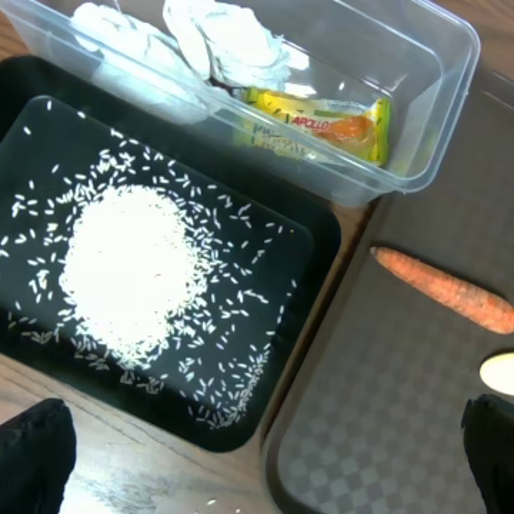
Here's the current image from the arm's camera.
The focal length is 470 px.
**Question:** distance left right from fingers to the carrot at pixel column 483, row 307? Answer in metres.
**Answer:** 0.178 m right

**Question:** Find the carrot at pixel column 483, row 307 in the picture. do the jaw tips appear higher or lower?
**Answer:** lower

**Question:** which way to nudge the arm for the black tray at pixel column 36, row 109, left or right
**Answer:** left

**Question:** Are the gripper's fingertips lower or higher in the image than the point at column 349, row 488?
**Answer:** higher

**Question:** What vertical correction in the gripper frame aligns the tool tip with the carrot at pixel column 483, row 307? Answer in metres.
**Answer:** 0.131 m down

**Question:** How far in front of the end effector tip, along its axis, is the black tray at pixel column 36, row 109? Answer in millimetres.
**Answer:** 296 mm

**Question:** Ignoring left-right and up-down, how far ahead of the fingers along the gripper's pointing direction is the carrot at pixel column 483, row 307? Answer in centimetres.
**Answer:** 25.1 cm

